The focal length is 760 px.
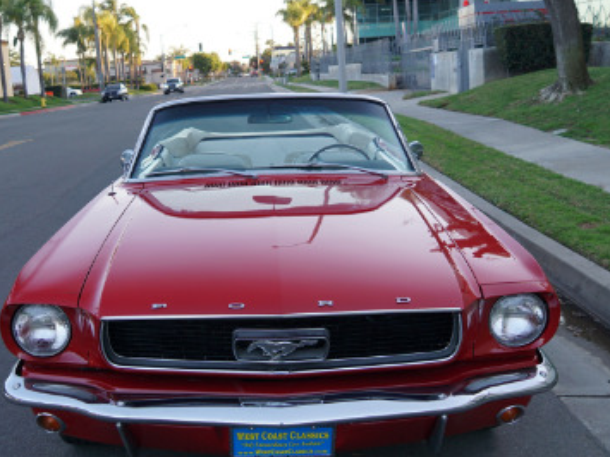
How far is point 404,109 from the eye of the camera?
20602mm

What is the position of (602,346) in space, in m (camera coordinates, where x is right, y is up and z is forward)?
(1.67, -0.67, 4.38)

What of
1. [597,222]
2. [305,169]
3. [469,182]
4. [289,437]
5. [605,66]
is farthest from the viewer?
[605,66]

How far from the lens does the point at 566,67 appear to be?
1518 cm

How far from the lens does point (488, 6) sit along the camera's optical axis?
117 ft

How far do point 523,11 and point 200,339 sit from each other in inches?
982

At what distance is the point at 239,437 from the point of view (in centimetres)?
242

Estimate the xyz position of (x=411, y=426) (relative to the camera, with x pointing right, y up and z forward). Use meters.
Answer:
(0.35, -0.65, 2.50)

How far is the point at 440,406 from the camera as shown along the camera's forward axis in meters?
2.47

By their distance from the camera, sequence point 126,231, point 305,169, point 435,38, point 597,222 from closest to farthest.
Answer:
point 126,231 → point 305,169 → point 597,222 → point 435,38

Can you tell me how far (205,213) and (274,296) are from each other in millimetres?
898

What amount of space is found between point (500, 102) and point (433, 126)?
2.67m

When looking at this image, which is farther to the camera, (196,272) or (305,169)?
(305,169)

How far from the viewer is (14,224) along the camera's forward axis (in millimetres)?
7864

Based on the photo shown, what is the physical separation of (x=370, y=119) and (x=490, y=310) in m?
2.12

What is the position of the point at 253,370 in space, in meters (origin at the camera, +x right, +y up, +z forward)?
(-0.17, -0.47, 2.52)

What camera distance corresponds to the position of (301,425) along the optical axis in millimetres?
2351

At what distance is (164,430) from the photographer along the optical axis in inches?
96.7

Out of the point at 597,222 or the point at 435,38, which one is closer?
the point at 597,222

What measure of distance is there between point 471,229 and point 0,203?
24.4 ft

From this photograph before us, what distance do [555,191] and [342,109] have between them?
13.5ft

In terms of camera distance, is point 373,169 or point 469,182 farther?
point 469,182

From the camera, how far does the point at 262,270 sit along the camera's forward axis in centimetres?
263
